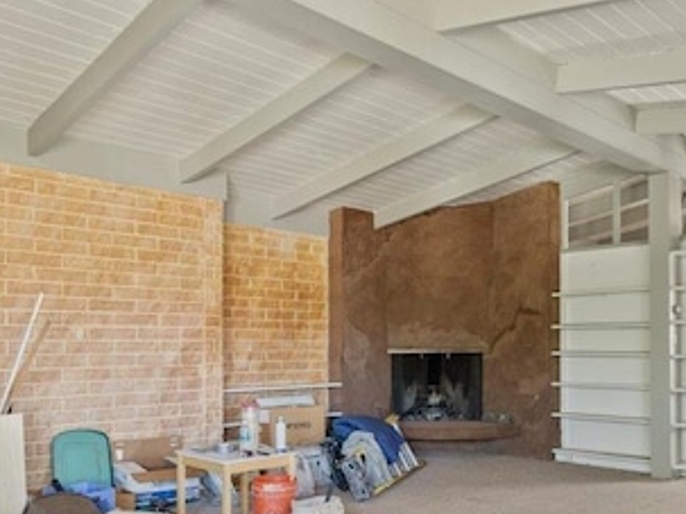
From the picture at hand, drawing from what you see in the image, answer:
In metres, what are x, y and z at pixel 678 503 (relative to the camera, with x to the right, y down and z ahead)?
(2.67, 1.99, 5.59)

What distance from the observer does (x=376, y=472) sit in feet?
19.2

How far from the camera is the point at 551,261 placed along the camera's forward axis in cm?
785

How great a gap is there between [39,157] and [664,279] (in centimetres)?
563

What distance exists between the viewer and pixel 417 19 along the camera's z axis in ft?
13.6

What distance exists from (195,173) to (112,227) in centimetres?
89

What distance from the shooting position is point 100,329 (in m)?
5.52

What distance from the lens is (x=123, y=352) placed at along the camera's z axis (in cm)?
564

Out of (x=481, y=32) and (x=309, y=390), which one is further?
(x=309, y=390)

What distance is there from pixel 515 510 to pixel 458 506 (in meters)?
0.43

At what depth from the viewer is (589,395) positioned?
7458mm

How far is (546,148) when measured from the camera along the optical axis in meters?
6.91

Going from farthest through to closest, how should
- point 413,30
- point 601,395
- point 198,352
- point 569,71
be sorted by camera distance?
point 601,395 > point 198,352 > point 569,71 > point 413,30

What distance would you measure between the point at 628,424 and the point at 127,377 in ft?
16.2

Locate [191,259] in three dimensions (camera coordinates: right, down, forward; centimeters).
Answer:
(-136, 4, 620)

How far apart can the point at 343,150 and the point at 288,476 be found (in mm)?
3330

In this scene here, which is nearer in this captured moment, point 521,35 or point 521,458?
point 521,35

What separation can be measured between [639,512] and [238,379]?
3696 millimetres

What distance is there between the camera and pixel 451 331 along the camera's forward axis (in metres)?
8.24

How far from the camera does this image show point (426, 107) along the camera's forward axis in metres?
5.94

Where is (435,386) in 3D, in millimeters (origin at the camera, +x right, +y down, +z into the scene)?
(1131, 1620, 8616)

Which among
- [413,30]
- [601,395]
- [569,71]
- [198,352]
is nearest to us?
[413,30]

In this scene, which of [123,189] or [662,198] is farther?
[662,198]
